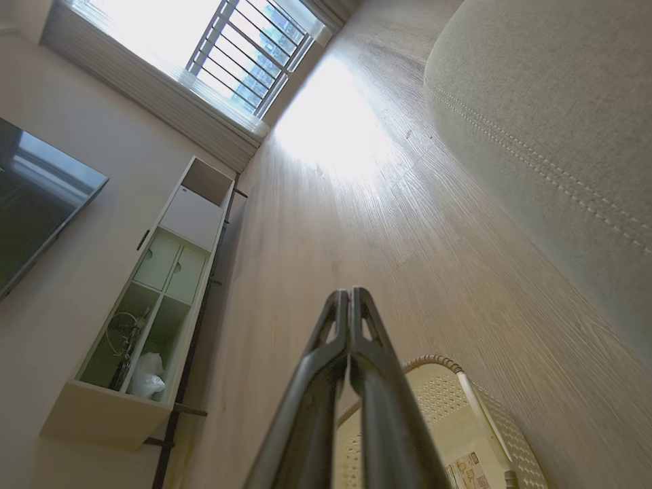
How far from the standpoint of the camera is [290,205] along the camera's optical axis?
5.813 feet

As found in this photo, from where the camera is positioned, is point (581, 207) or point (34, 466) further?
point (34, 466)

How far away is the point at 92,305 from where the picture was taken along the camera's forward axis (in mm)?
1735

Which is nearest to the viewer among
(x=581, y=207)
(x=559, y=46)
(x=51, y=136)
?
(x=581, y=207)

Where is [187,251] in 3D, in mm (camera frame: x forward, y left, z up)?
(1887, 749, -42)

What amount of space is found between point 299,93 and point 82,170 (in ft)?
6.20

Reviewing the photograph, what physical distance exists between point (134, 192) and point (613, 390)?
2772mm

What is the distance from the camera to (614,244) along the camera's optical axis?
164 millimetres

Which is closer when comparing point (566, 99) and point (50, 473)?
point (566, 99)

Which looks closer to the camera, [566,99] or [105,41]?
[566,99]

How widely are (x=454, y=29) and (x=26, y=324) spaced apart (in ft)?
6.32

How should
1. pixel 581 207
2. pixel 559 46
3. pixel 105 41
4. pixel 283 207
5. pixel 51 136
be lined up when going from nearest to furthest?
pixel 581 207 < pixel 559 46 < pixel 283 207 < pixel 51 136 < pixel 105 41

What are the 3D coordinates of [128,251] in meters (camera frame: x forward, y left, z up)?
(2.092, 1.181, -0.045)

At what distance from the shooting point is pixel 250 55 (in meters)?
3.33

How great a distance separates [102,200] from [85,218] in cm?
22.9

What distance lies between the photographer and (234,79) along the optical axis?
343.2cm

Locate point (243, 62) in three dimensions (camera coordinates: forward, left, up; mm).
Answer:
(3354, 806, 1783)

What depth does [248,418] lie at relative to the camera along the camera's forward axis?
43.07 inches

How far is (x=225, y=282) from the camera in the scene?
6.901 ft

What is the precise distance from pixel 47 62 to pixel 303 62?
2.17 metres

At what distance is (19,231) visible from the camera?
1673 mm

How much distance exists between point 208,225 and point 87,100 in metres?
1.81

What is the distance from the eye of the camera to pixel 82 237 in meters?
1.97
